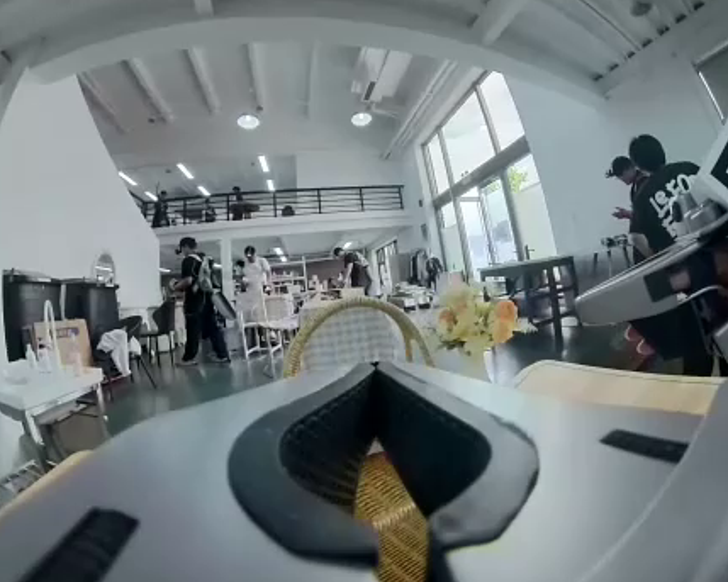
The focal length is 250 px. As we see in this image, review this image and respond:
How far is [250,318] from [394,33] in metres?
3.126

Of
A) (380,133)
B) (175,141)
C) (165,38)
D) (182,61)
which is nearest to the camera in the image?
(165,38)

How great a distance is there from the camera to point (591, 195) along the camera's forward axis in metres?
2.264

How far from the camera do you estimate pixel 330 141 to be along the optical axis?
554.2 centimetres

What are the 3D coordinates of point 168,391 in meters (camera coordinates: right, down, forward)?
(-1.802, 1.002, 2.072)

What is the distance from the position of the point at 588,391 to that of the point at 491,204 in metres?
4.638

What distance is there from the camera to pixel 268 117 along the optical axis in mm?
4967

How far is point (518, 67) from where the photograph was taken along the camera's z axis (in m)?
1.400

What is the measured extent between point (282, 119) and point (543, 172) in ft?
18.254

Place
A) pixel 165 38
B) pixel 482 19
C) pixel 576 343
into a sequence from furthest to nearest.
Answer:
pixel 576 343
pixel 482 19
pixel 165 38

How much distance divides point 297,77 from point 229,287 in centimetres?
474.4

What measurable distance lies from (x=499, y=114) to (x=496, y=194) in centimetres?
145.5

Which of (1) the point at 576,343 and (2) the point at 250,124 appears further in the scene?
(2) the point at 250,124

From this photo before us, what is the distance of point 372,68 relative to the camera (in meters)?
3.726

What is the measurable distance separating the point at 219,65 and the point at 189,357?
5188 mm

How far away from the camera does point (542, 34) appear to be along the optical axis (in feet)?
4.074

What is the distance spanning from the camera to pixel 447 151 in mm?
5096

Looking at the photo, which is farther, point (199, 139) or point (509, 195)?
point (199, 139)

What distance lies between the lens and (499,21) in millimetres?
1017

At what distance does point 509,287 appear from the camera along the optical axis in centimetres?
264.0

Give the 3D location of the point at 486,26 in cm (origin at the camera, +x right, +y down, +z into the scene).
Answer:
(88.1, -182.8, 111.4)

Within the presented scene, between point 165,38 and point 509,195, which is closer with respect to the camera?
point 165,38

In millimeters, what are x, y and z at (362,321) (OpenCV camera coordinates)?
(-13, 227, 1910)
